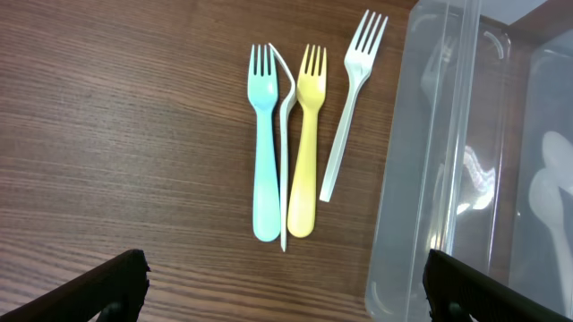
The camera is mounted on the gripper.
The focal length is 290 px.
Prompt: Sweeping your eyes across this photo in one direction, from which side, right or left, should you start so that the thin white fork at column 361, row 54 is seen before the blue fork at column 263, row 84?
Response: right

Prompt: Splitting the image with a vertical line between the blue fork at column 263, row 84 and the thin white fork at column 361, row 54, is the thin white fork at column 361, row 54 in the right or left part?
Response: right

